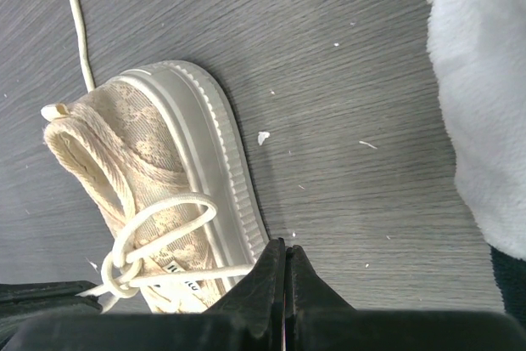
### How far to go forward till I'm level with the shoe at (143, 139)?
About 0.062 m along the axis.

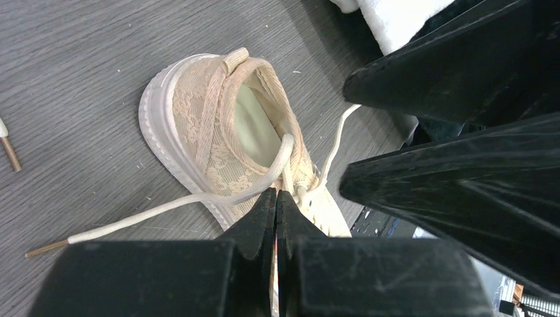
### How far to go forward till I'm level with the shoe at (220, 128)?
About 0.024 m along the axis.

